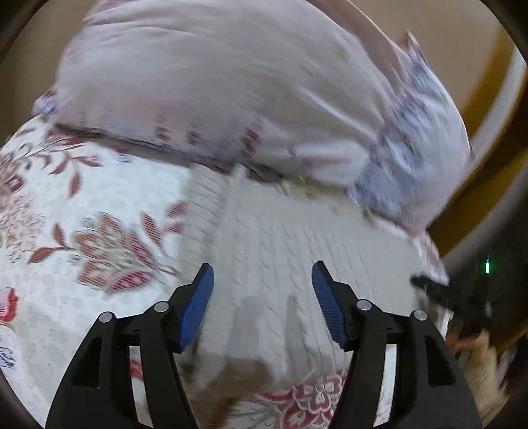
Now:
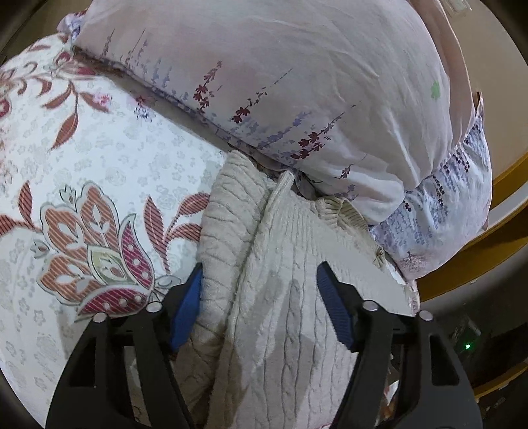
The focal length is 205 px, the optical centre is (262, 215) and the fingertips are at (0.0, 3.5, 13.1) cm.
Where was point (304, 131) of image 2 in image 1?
[242, 133]
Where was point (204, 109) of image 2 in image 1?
[168, 143]
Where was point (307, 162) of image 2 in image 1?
[258, 155]
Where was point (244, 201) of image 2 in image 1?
[209, 197]
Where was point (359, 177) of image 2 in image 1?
[309, 151]
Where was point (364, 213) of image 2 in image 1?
[329, 180]
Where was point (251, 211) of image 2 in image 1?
[216, 202]
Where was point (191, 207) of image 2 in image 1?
[174, 211]
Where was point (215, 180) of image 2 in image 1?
[188, 189]
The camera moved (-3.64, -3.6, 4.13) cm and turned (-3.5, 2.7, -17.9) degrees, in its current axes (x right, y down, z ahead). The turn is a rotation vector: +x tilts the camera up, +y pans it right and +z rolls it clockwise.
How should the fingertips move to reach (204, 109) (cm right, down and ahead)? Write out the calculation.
Same point in image 1: (168, 143)
Lens distortion: too large to triangulate
Depth by eye ≈ 15.4 cm
Right of the camera ≈ -5.0 cm
Down from the camera ≈ -9.2 cm
From the fingertips = (right, down, depth) - fingertips = (-5.0, -9.2, 15.4) - (0.0, 3.5, 13.1) = (-5.0, -12.7, 2.3) cm
Would the fingertips close on that exact spot? no
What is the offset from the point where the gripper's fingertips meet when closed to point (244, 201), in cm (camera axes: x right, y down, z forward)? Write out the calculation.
Same point in image 1: (209, 197)
Lens distortion: small
Corrected for the turn = (209, 197) rotated by (3.5, -2.7, 17.9) degrees = (208, 167)
Shift in x = 208 - 244 = -36 px
Pixels from centre = 208 - 262 = -54 px
Depth = (focal length * move right - pixels from centre * move ahead) / shift = (205 * (-3.64) - (-54) * 4.13) / (-36) = (-746.2 - (-223.02)) / (-36) = -523.18 / (-36) = 14.5 cm
Right of the camera = (x - centre x) * depth / focal length = (244 - 262) * 14.5 / 205 = -1.3 cm
Down from the camera = (y - centre y) * depth / focal length = (201 - 215) * 14.5 / 205 = -1.0 cm
From the fingertips = (right, down, depth) - fingertips = (-1.3, -1.0, 14.5) - (0.0, 3.5, 13.1) = (-1.3, -4.5, 1.4) cm
Would the fingertips close on that exact spot? no
